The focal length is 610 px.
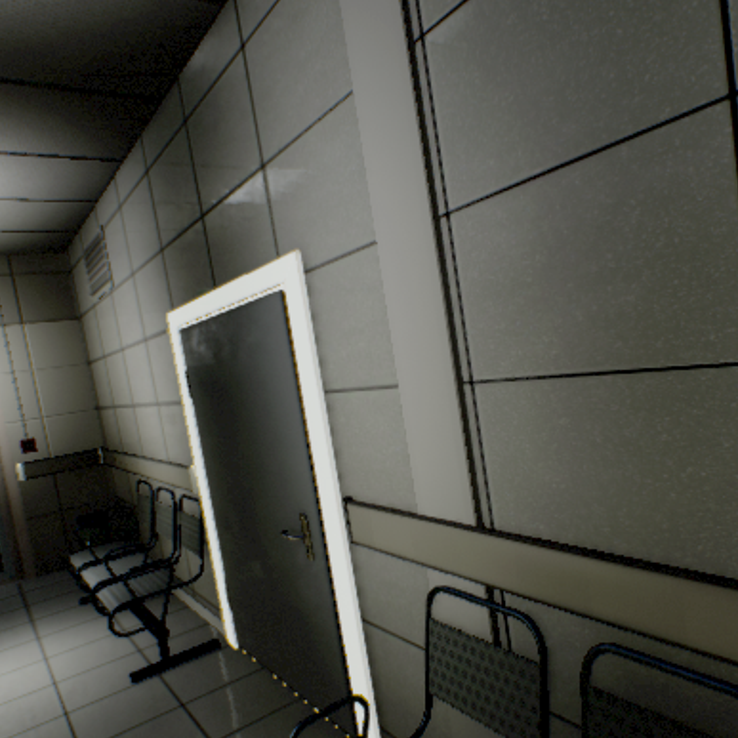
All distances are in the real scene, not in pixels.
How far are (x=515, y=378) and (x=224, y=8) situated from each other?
2201 millimetres

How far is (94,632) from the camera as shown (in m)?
4.73

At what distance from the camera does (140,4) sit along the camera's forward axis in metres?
2.70

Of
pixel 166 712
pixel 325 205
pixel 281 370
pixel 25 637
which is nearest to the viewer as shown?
pixel 325 205

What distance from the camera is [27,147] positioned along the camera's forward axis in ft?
13.2

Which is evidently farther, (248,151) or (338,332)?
(248,151)

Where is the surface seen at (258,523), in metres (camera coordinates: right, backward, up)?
(-0.57, -3.29, -0.84)

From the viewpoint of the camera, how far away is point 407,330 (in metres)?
1.95

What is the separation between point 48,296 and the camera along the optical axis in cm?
688

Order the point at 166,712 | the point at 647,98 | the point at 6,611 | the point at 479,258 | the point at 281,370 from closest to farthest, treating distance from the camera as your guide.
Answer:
the point at 647,98 < the point at 479,258 < the point at 281,370 < the point at 166,712 < the point at 6,611

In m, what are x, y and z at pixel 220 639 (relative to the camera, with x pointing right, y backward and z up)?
(-0.99, -4.16, -1.85)

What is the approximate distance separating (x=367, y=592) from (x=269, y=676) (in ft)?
4.79

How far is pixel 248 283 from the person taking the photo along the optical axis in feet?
9.55

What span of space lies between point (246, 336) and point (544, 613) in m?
1.95

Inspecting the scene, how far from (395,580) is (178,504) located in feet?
9.65

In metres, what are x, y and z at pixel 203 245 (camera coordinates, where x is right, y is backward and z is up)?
(-0.87, -3.46, 0.65)

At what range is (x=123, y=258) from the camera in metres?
4.95

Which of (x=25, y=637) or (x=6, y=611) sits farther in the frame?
(x=6, y=611)

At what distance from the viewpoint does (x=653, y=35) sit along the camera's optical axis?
118 centimetres

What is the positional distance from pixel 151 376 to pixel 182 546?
1.29m

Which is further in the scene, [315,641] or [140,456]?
[140,456]

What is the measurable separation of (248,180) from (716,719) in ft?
8.58

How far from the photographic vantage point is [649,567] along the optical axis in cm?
128
